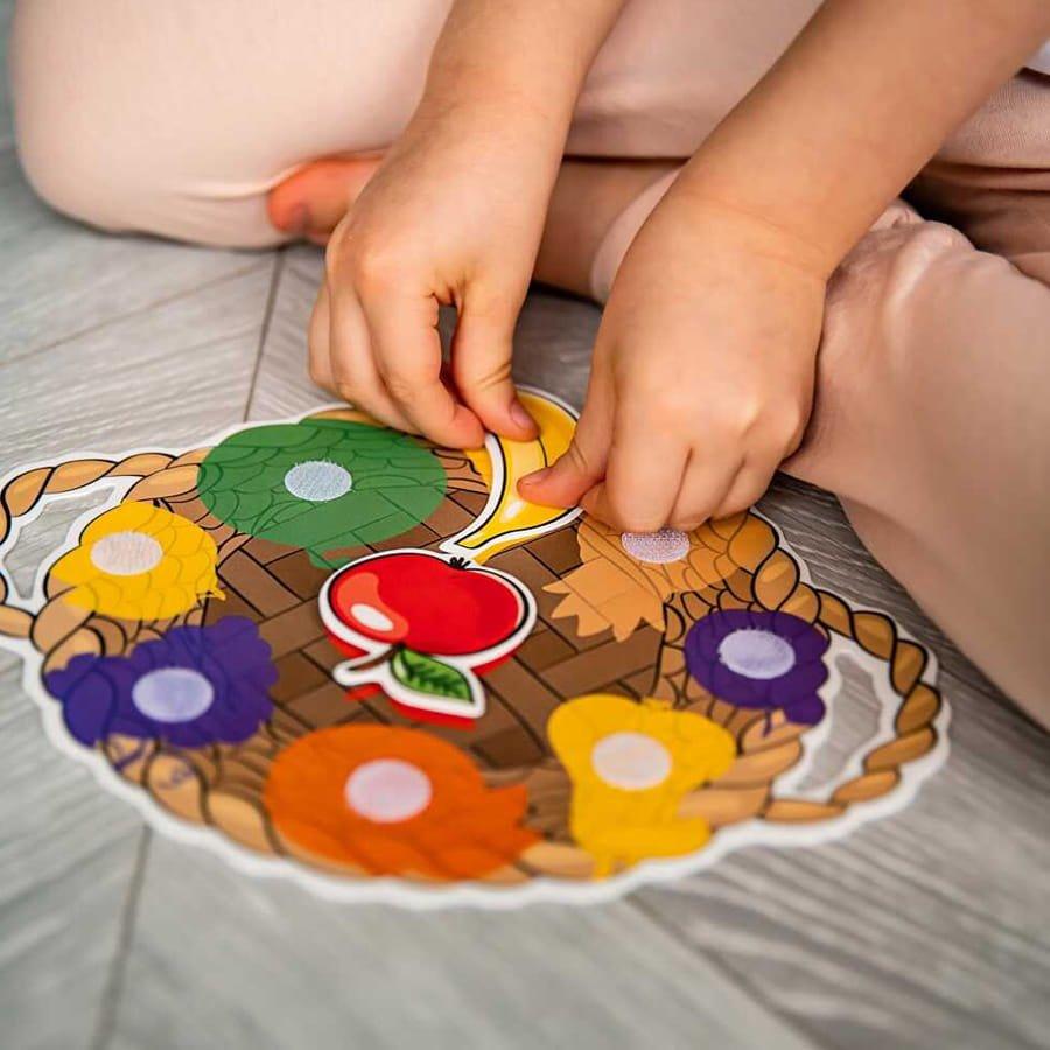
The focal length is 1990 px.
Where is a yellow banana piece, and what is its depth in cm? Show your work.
Pixel: (505, 480)
Edge pixels: (481, 561), (558, 400)
Span in pixels = sqrt((558 - 481)^2 + (561 - 400)^2) = 178 px
Actual span ≈ 5.0 cm
Depth = focal length * actual span / span in pixels = 1990 * 5.0 / 178 = 55.9 cm
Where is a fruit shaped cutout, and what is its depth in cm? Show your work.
Pixel: (425, 628)
Edge pixels: (322, 614), (523, 639)
Span in pixels = sqrt((523 - 322)^2 + (639 - 614)^2) = 203 px
Actual span ≈ 5.1 cm
Depth = focal length * actual span / span in pixels = 1990 * 5.1 / 203 = 50.0 cm
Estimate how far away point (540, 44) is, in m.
0.561
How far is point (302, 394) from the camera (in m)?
0.594
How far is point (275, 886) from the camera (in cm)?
44.5
